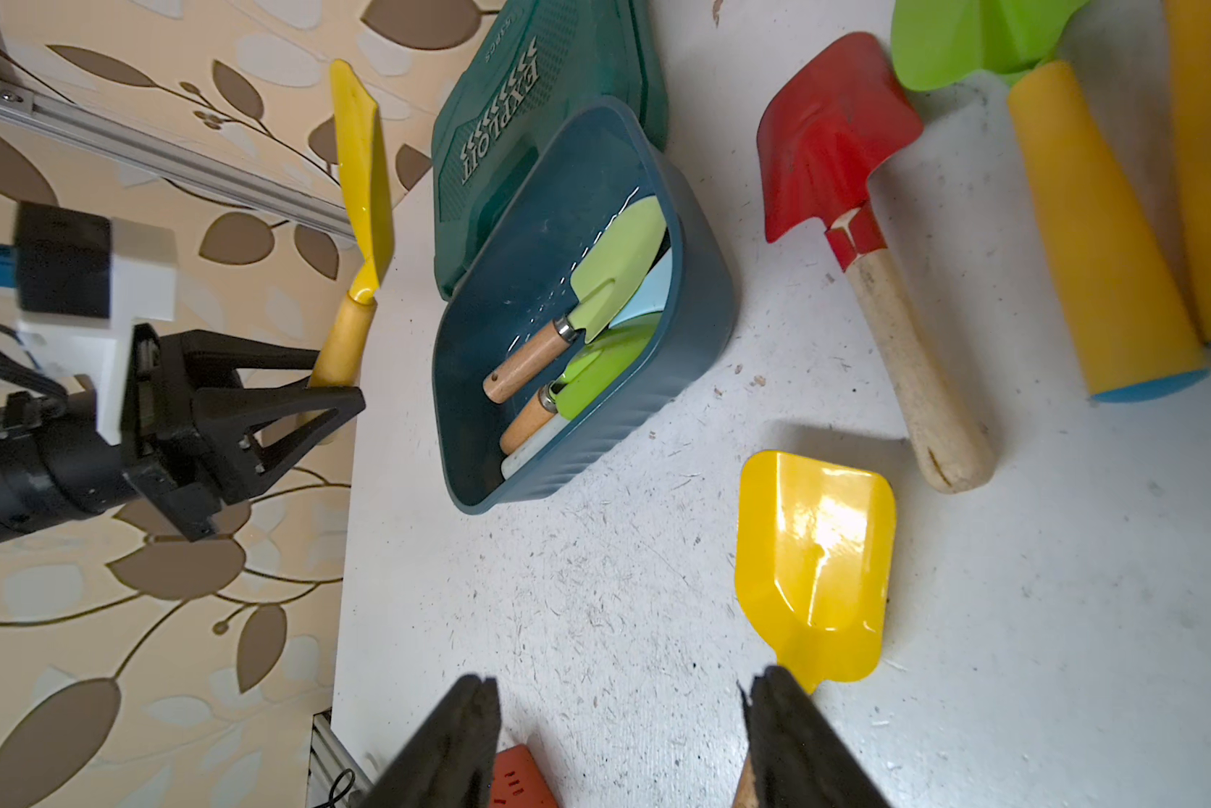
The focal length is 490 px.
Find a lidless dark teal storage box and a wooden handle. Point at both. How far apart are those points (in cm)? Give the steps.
Lidless dark teal storage box: pixel (602, 167), depth ≈ 29.3 cm
Wooden handle: pixel (955, 457), depth ≈ 16.8 cm
Offset in the image plane ≈ 19.8 cm
Depth offset = 29.3 - 16.8 = 12.5 cm
Distance = √(offset in the image plane² + depth offset²) = √(19.8² + 12.5²) = 23.4 cm
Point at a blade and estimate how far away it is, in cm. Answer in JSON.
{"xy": [839, 119], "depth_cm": 20.3}
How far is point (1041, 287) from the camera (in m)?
0.171
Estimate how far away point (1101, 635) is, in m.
0.153
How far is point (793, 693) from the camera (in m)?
0.084
